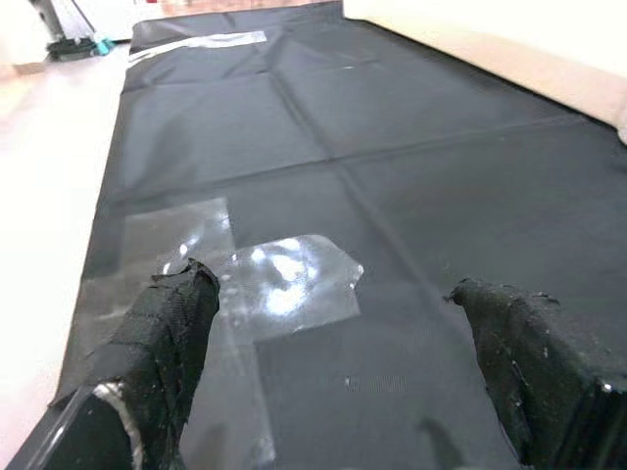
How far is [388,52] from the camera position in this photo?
19.14 inches

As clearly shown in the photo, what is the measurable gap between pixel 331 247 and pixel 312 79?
0.872 feet

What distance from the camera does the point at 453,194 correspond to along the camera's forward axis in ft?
0.864

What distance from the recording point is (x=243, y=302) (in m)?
0.204

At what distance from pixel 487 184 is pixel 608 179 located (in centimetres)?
7.9

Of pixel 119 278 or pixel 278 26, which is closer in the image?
pixel 119 278

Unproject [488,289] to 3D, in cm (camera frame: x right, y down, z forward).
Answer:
(3.9, 1.2, 9.0)

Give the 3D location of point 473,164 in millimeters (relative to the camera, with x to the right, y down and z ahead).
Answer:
(115, -52, 289)

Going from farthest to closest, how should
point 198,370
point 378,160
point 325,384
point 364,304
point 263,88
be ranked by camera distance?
point 263,88 > point 378,160 > point 364,304 > point 325,384 > point 198,370

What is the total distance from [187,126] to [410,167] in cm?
20.4

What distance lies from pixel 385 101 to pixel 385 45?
175 millimetres

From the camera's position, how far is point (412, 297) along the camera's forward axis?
20.1 cm

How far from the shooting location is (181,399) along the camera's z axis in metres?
0.075

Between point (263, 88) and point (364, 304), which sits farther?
point (263, 88)

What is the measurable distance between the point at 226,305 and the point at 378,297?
3.05 inches

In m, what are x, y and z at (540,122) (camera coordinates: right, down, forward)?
(0.184, -0.093, 0.324)

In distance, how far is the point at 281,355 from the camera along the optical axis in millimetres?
180

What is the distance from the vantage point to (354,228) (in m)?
0.244

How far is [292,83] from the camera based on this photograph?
0.425 meters

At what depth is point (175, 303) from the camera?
0.078 meters

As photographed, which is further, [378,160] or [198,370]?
[378,160]

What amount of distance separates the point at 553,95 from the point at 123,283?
360mm

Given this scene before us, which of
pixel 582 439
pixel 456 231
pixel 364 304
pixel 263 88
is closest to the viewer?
pixel 582 439
